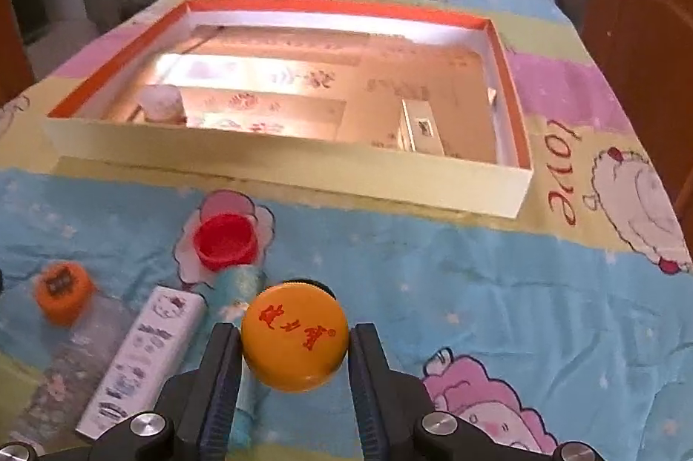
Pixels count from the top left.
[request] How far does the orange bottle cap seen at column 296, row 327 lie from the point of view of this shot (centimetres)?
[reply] roughly 11.8 centimetres
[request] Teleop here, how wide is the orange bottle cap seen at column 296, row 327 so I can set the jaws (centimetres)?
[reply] roughly 2.8 centimetres
